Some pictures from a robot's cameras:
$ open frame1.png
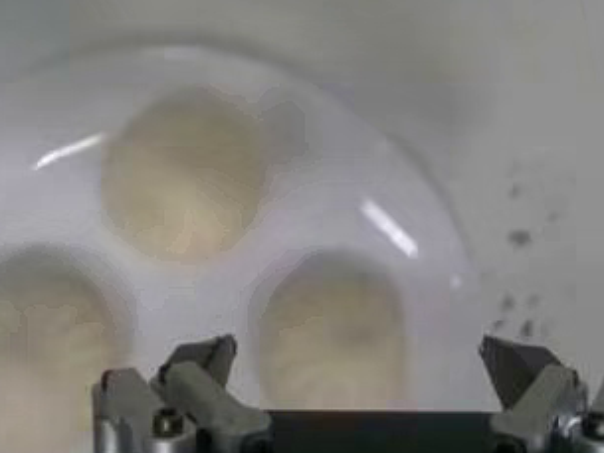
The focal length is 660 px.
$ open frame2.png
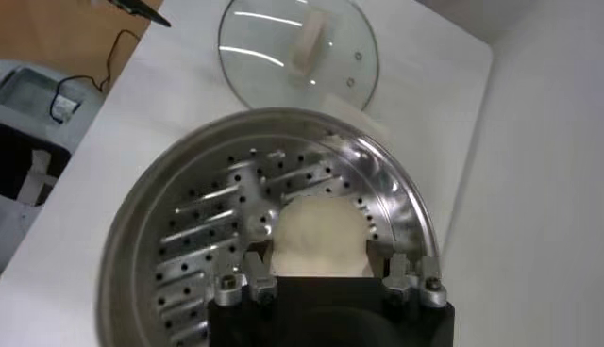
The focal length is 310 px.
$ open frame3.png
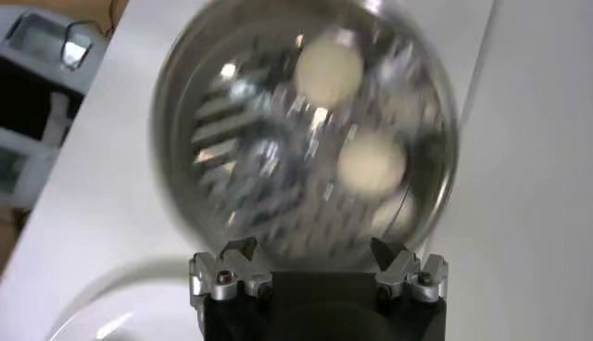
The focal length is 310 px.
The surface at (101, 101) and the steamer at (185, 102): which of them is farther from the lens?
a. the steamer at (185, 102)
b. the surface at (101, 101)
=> b. the surface at (101, 101)
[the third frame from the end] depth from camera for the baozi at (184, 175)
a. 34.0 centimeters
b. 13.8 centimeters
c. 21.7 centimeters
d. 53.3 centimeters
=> a. 34.0 centimeters
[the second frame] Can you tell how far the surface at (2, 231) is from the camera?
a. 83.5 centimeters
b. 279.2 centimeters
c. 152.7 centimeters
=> a. 83.5 centimeters
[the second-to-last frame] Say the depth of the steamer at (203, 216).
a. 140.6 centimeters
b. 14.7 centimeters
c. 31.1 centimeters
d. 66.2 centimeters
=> c. 31.1 centimeters
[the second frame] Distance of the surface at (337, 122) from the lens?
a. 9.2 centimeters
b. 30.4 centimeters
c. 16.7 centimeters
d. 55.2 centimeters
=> b. 30.4 centimeters
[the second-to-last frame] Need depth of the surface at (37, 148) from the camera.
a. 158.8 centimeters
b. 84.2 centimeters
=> b. 84.2 centimeters
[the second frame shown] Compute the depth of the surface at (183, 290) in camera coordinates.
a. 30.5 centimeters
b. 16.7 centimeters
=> a. 30.5 centimeters
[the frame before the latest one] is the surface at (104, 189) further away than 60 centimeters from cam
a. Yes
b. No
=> b. No
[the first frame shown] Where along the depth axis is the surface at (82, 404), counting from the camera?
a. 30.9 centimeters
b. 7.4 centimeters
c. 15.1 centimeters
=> a. 30.9 centimeters
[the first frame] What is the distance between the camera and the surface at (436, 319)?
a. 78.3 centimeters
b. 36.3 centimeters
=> b. 36.3 centimeters
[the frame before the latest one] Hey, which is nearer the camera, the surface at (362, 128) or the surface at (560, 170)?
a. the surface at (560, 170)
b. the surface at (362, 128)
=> a. the surface at (560, 170)
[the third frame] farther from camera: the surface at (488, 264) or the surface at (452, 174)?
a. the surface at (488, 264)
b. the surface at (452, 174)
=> a. the surface at (488, 264)
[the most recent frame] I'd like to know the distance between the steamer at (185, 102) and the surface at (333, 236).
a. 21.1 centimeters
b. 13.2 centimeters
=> a. 21.1 centimeters
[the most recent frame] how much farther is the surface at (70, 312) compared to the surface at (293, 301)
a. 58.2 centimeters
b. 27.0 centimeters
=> b. 27.0 centimeters
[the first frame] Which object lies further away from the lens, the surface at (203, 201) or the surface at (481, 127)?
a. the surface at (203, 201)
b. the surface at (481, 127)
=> b. the surface at (481, 127)
